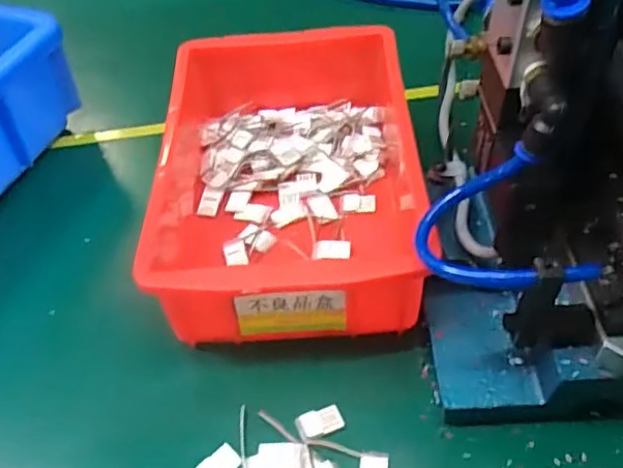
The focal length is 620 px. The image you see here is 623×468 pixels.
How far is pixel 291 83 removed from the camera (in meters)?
0.41

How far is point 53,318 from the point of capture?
0.33 meters

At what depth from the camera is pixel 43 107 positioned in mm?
402

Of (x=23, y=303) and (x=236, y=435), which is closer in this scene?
(x=236, y=435)

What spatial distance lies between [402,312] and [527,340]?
0.194 feet

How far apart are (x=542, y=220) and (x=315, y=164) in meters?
0.14

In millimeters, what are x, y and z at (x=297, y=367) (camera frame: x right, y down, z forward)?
(-7, 66, 310)

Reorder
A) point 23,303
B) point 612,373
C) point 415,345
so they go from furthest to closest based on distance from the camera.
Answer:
point 23,303
point 415,345
point 612,373

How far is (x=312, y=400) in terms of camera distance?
291 mm

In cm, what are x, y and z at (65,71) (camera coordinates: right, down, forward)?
(-16.2, -10.7, 41.0)

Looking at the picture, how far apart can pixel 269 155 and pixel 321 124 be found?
1.70 inches

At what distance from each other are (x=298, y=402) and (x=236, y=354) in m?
0.04

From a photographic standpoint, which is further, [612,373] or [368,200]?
[368,200]

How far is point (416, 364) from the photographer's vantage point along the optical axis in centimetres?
30.0

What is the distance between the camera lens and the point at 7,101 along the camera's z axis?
370 millimetres

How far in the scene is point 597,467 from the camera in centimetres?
25.9

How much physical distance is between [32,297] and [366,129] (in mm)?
221

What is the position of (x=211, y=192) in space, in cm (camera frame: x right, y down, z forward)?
(-6.0, -2.5, 37.2)

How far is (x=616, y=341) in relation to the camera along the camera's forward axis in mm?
246

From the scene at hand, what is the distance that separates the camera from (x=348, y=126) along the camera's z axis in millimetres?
399

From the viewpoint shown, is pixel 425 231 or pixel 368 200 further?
pixel 368 200

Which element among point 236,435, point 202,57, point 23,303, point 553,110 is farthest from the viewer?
point 202,57

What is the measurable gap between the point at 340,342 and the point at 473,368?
68 millimetres
